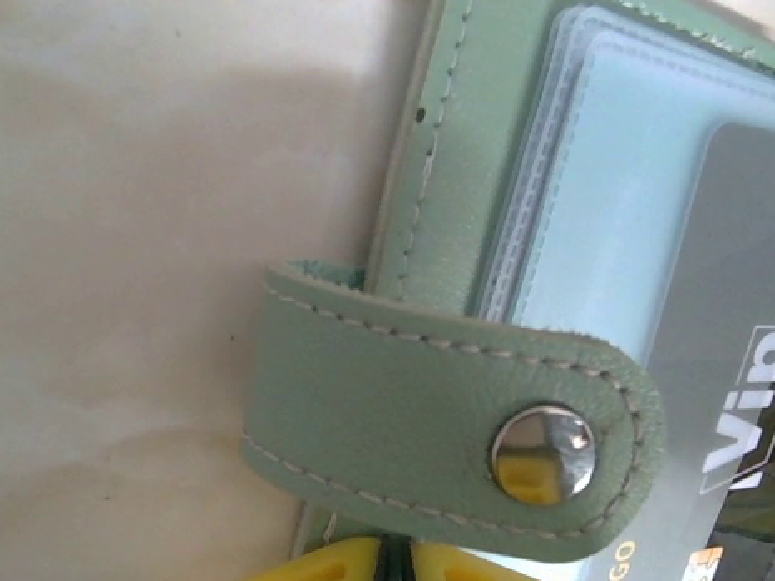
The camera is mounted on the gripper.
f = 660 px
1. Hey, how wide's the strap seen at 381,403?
Around 2 cm across.
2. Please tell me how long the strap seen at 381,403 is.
That's around 4 cm.
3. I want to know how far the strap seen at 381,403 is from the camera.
Depth: 6 cm.
